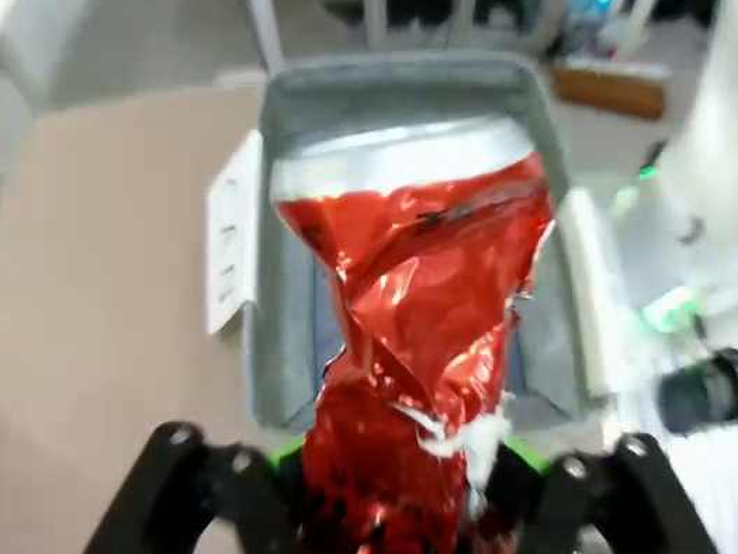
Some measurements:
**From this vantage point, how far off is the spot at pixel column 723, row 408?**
around 17.3 inches

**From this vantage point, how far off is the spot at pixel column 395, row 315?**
around 4.2 inches

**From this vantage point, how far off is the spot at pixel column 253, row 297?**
around 12.5 inches

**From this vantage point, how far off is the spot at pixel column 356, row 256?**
around 4.3 inches

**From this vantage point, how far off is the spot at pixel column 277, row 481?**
around 4.0 inches

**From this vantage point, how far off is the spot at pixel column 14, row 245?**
around 18.2 inches

